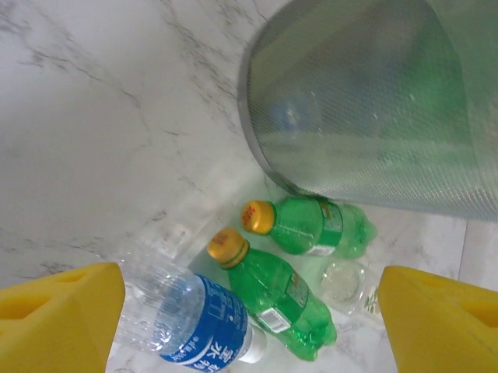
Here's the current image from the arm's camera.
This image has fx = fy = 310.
Query: Does a leftward translation of the gripper move it toward the yellow-capped green bottle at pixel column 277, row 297? Write 1 for yes and 0 for no.
Result: 0
Query: Suppose the gripper extends 2 inches forward. Do the fingertips end up short of the point level with the barcode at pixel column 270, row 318? Write 1 for yes and 0 for no.
Result: 1
Query: How should the yellow-capped green bottle at pixel column 277, row 297 be displaced, using the camera's left/right, up/down and forward/back directions, so that it sits where the barcode at pixel column 270, row 318 is? Use inches.
Result: left: 0.2 inches, then down: 0.8 inches, then forward: 0.1 inches
